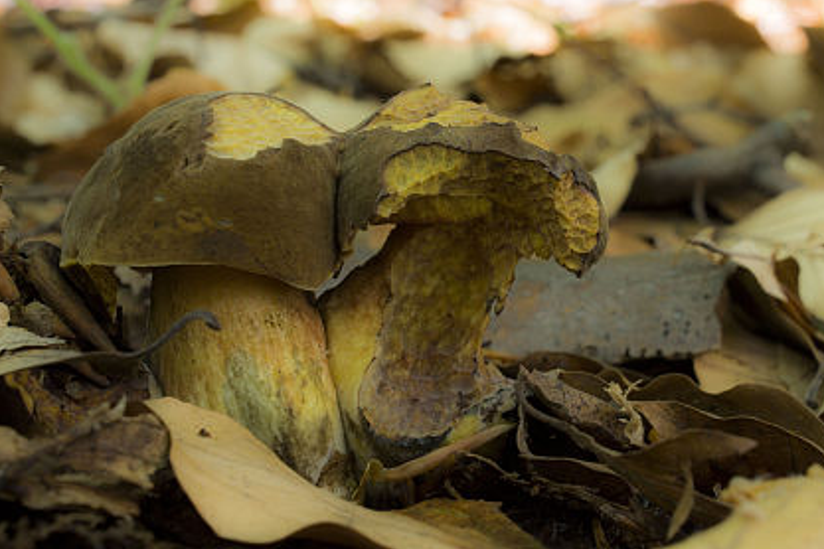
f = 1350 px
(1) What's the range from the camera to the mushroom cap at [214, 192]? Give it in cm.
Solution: 25.3cm, roughly.
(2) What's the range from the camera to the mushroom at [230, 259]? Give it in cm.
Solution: 25.4cm, roughly.
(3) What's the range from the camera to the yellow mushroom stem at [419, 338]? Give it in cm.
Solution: 28.2cm, roughly.
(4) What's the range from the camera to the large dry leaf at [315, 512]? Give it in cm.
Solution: 23.4cm, roughly.
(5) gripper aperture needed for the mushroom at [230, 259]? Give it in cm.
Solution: It's about 5.2cm across.
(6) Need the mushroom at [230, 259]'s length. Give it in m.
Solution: I'd say 0.078m.
